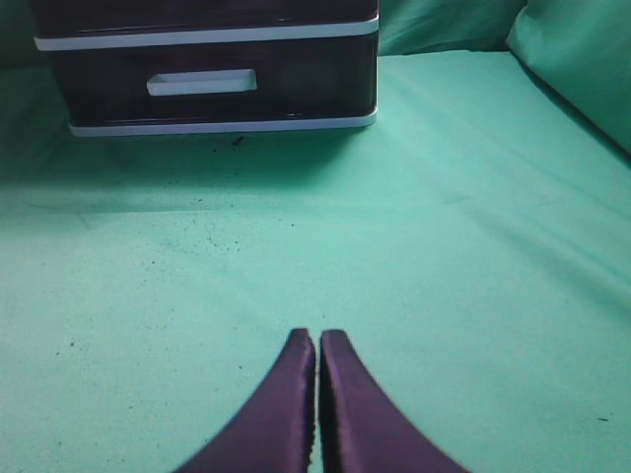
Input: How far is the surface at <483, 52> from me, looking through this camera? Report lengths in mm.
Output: ~626 millimeters
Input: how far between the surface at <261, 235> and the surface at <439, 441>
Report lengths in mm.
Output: ~192 millimeters
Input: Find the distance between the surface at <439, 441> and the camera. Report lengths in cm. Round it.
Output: ~23 centimeters
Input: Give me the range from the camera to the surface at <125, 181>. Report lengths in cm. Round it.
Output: ~44 centimeters
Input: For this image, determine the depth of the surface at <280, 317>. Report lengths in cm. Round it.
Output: ~30 centimeters
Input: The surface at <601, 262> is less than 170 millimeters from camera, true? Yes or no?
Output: No
